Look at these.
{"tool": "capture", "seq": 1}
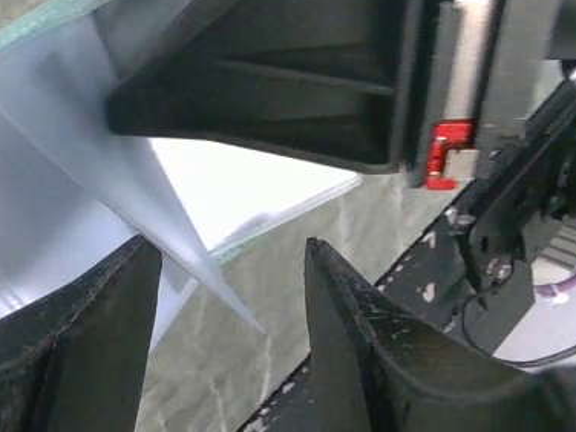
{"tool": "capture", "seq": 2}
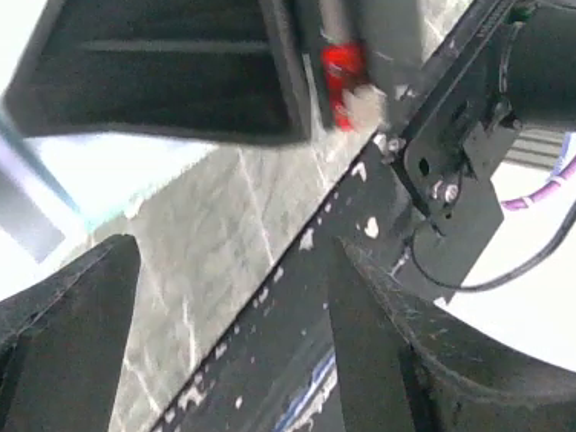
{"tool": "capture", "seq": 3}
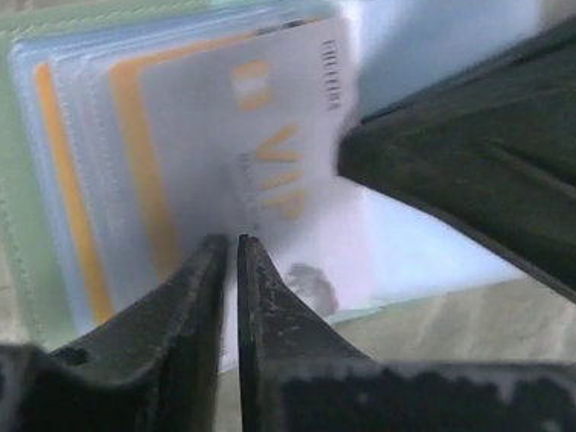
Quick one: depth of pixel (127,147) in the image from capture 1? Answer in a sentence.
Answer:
Pixel (127,147) in the image from capture 1 lies at roughly 18 cm from the camera.
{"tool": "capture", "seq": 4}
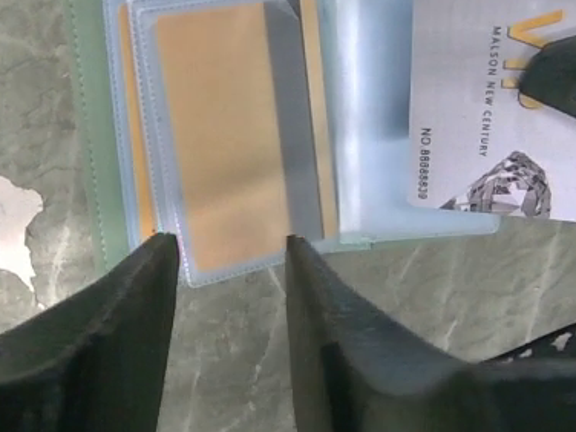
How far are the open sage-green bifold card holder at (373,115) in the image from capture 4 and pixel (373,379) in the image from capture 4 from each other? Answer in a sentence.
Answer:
Pixel (373,379) in the image from capture 4 lies at a distance from the open sage-green bifold card holder at (373,115) in the image from capture 4 of about 16 cm.
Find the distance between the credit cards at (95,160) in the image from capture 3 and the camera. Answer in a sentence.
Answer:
The z-distance from the camera to the credit cards at (95,160) in the image from capture 3 is 14 cm.
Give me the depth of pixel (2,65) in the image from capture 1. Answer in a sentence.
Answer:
Relative to the camera, pixel (2,65) in the image from capture 1 sits at a depth of 15 cm.
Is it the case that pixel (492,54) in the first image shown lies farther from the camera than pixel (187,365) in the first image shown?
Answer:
No
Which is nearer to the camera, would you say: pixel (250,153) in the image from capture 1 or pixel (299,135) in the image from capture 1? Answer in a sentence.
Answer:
Between pixel (250,153) in the image from capture 1 and pixel (299,135) in the image from capture 1, the one closer to the camera is pixel (299,135) in the image from capture 1.
